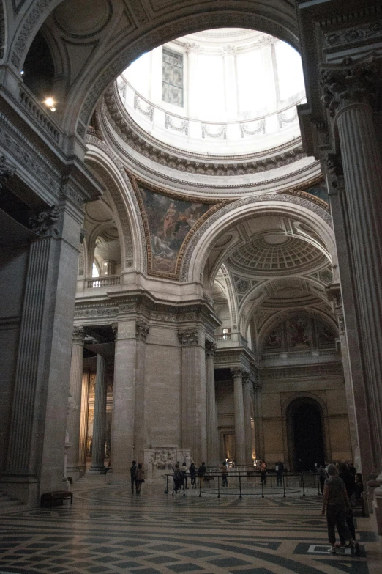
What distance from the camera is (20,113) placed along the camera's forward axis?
9.42 meters

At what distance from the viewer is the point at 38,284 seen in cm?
1023

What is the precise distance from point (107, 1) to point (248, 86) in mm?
15688

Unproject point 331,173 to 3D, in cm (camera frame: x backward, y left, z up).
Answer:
(-873, -257, 208)

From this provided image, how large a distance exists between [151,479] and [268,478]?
8.55 meters

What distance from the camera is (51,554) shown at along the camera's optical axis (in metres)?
4.81

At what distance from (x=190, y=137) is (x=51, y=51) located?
12.5 m

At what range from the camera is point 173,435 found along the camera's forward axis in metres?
19.3

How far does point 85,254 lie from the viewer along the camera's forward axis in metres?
22.1

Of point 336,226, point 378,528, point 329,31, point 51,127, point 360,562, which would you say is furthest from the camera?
point 51,127

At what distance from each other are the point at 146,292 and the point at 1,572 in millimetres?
15537

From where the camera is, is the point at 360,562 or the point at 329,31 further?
the point at 329,31

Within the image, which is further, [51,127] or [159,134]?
[159,134]

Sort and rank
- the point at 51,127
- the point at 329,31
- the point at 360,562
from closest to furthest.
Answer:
the point at 360,562 < the point at 329,31 < the point at 51,127

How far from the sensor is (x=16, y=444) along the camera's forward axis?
9.13 meters

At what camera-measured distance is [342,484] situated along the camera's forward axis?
192 inches

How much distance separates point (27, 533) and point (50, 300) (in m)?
5.07

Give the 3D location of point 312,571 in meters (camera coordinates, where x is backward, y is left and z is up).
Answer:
(-4.02, -1.02, -2.39)

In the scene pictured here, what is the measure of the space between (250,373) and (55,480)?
78.8 feet

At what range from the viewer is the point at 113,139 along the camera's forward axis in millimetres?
18984

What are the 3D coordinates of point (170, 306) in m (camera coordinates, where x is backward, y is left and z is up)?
(-20.80, 0.88, -0.83)

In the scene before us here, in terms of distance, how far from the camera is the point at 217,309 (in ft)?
108

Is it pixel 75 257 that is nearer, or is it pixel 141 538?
pixel 141 538
